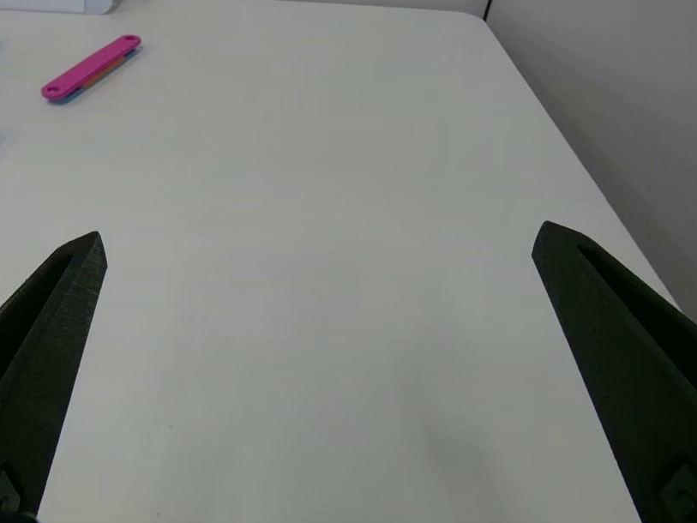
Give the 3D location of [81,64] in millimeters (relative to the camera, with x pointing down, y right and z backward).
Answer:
(-165, -224, -444)

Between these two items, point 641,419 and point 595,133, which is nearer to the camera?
point 641,419

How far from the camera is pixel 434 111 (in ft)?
1.559

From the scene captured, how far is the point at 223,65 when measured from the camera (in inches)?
19.53

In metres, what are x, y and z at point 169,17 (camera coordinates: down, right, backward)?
(-0.257, -0.189, -0.570)

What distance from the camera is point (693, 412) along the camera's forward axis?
0.280 feet

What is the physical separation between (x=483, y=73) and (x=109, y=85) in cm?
34.2

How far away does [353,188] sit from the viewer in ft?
1.248

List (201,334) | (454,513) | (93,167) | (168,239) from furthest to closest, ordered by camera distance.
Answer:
(93,167), (168,239), (201,334), (454,513)

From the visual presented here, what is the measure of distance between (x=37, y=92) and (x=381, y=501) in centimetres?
40.6

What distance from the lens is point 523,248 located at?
1.164 ft

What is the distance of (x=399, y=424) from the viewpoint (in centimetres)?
25.3

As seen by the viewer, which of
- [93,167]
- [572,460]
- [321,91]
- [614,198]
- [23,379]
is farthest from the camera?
[614,198]

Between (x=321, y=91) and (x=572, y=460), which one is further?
(x=321, y=91)

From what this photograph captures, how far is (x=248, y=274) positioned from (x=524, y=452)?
16.2cm

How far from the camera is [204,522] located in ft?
0.685

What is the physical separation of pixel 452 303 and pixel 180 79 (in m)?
0.313

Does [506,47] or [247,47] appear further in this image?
[506,47]

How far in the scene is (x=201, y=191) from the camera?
1.171 ft

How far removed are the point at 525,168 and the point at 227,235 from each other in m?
0.228

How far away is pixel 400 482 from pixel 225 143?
26.9cm

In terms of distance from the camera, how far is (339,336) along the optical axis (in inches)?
11.21

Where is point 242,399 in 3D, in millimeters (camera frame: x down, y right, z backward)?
(63, -49, -250)
